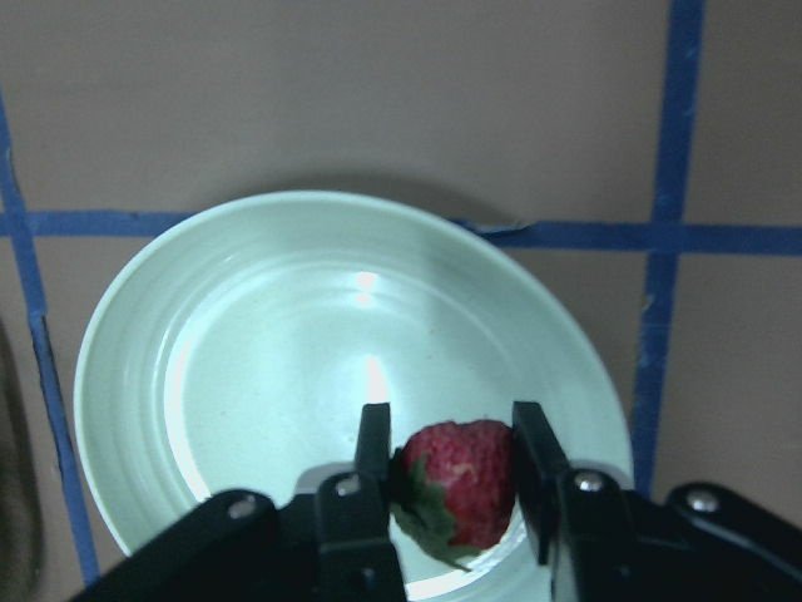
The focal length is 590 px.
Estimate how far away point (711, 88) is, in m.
0.174
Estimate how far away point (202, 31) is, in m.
0.194
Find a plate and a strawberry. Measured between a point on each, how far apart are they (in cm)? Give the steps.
Plate: at (285, 310), depth ≈ 21.2 cm
Strawberry: at (453, 488), depth ≈ 13.2 cm
Difference in the image plane ≈ 6.7 cm
Depth difference = 21.2 - 13.2 = 8.0 cm
Total distance = sqrt(difference in the image plane^2 + depth difference^2) = sqrt(6.7^2 + 8.0^2) = 10.4 cm
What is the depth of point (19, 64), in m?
0.207
